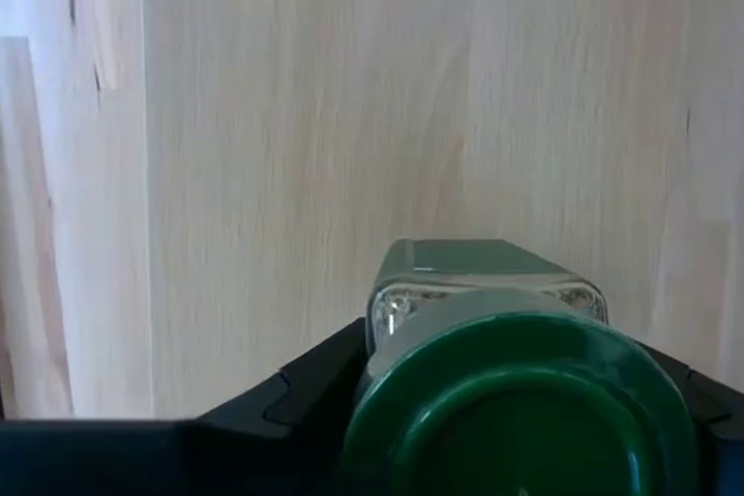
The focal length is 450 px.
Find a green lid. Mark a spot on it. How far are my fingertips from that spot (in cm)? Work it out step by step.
Where the fingertips would meet: pixel (471, 334), depth: about 11.0 cm
Green lid: pixel (525, 411), depth: about 6.1 cm
Ahead = object depth - fingertip depth = 6.1 - 11.0 = -4.9 cm
Right of the fingertips: about 0.3 cm
Down from the fingertips: about 0.2 cm
Distance = sqrt(ahead^2 + right^2 + down^2) = sqrt((-4.9)^2 + 0.3^2 + 0.2^2) = 4.9 cm
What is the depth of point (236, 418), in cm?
6.0
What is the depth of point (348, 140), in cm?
16.6
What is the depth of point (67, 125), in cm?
31.1
